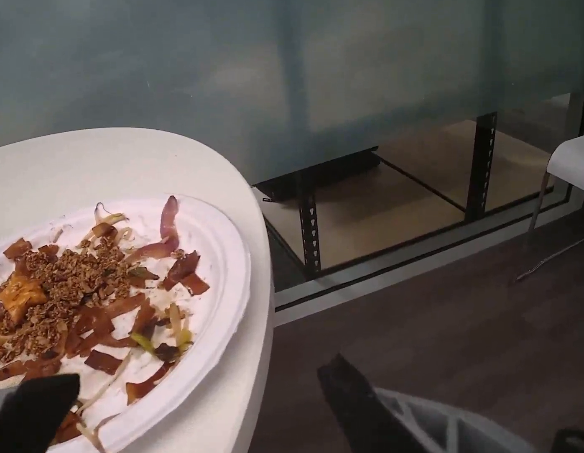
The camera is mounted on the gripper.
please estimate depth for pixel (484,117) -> About 1.332 m.
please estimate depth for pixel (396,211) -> About 1.556 m.
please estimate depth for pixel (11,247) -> About 0.301 m.
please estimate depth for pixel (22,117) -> About 0.729 m.
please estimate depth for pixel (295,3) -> About 0.858 m.
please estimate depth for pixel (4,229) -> About 0.369 m.
